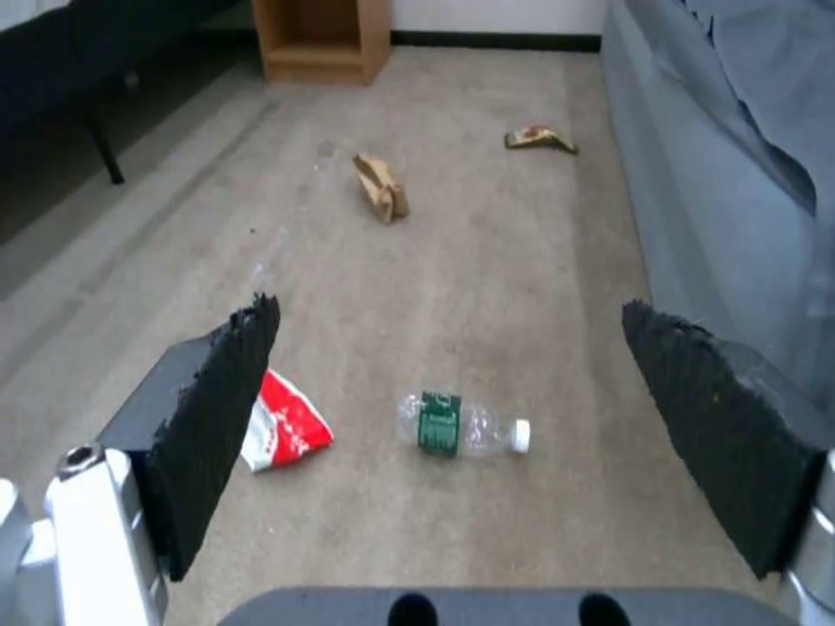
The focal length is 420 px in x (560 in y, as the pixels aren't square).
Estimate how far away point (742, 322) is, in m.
0.43
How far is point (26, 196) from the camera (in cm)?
108.9
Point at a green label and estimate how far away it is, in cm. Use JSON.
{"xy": [438, 424], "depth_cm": 55.4}
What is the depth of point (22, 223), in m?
1.01
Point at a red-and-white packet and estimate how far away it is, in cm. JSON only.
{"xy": [288, 429], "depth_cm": 58.9}
